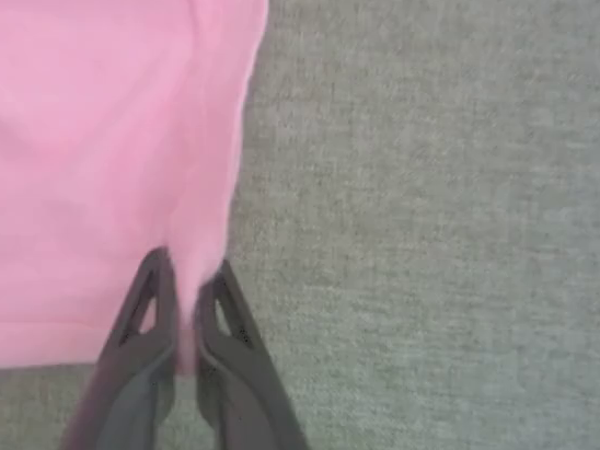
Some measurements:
Tell me if the point at 253,389 is farther away than the point at 247,131.
a) No
b) Yes
a) No
Depth of the point at 73,316 from the viewer?
a) 0.172 m
b) 0.452 m
c) 0.279 m
d) 0.106 m
d) 0.106 m
Report the point-to-point distance between the point at 253,389 and the point at 457,137.
a) 0.042 m
b) 0.059 m
c) 0.083 m
d) 0.117 m
c) 0.083 m
What's the 3D distance the point at 73,316 to the point at 534,418?
a) 0.043 m
b) 0.098 m
c) 0.065 m
d) 0.028 m
b) 0.098 m
What's the z-distance of the point at 295,7 from the camera?
a) 0.278 m
b) 0.030 m
c) 0.062 m
d) 0.132 m
d) 0.132 m
Camera-to-point at 534,418 range?
a) 0.077 m
b) 0.344 m
c) 0.209 m
d) 0.127 m
d) 0.127 m
